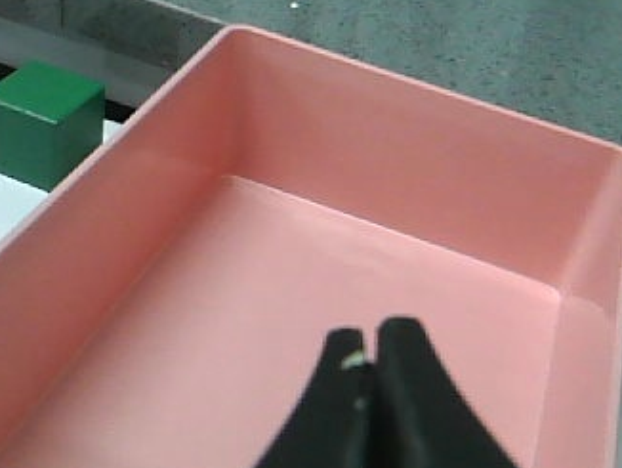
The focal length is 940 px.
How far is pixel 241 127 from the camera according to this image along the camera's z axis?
0.556 m

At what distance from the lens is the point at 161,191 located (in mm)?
489

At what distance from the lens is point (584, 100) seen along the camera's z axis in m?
0.548

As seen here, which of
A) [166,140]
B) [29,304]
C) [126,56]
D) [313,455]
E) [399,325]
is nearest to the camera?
[313,455]

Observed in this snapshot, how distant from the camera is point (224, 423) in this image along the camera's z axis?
1.439 ft

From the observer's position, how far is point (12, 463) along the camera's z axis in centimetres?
40.7

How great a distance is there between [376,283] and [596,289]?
124 millimetres

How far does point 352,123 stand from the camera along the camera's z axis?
531 mm

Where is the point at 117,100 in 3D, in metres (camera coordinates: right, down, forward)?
(-0.123, -0.085, 0.603)

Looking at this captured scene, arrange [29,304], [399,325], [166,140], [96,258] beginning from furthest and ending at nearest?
[166,140]
[96,258]
[29,304]
[399,325]

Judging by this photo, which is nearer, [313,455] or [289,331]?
[313,455]

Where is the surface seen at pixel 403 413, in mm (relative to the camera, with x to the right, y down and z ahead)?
(9, 17, 91)

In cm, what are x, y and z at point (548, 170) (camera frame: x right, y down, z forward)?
(13.0, -3.4, 50.8)

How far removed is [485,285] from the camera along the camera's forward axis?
54.4 cm

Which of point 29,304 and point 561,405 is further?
point 561,405

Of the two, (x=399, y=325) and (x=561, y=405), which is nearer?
(x=399, y=325)

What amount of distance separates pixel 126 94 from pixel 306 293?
186mm

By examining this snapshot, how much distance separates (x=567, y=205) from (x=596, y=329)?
0.356 ft

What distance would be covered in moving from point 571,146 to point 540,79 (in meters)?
0.080

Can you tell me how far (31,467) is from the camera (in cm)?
40.7

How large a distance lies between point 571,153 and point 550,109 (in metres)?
0.044

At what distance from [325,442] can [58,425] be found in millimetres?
359

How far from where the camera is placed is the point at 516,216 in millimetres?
532
